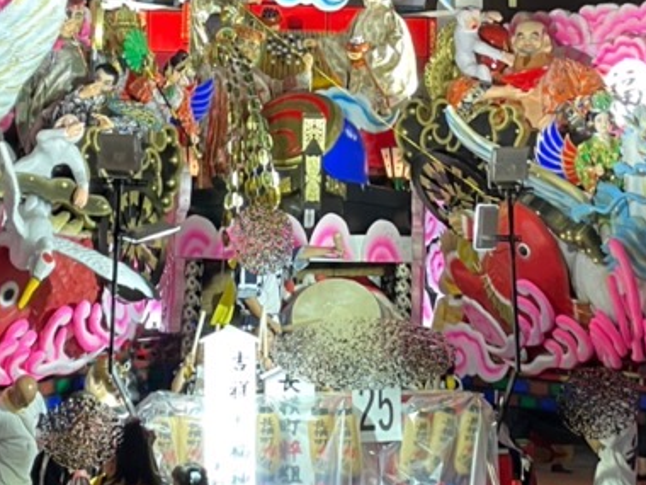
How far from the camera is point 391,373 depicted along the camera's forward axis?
11.7 metres

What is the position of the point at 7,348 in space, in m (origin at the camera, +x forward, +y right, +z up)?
(12.14, -2.42, -0.80)

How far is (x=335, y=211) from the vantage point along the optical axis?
14.1 meters

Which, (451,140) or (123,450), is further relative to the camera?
(451,140)

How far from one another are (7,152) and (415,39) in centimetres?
517

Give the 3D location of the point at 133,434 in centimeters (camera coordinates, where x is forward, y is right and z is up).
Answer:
(801, -96, -96)

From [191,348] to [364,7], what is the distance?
391cm

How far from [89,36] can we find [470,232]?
149 inches

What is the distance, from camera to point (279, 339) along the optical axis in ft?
40.1

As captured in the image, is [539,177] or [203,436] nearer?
[203,436]

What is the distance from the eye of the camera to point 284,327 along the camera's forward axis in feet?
41.9

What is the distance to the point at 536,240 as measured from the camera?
43.2ft

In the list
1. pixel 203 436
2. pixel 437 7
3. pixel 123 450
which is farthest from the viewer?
pixel 437 7

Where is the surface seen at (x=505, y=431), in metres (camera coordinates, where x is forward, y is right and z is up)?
(11.46, 1.32, -1.36)

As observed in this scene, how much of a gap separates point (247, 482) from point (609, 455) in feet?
8.10

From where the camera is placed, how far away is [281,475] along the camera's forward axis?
10.8 metres

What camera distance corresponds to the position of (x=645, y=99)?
44.6ft

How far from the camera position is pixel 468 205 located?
44.6 ft

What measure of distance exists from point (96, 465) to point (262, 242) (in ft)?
11.2

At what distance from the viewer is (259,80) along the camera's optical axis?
552 inches

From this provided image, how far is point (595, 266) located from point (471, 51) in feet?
8.85

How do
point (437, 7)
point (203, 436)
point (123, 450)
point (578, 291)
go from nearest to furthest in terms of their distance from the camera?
point (123, 450), point (203, 436), point (578, 291), point (437, 7)

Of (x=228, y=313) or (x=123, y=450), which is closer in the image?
(x=123, y=450)
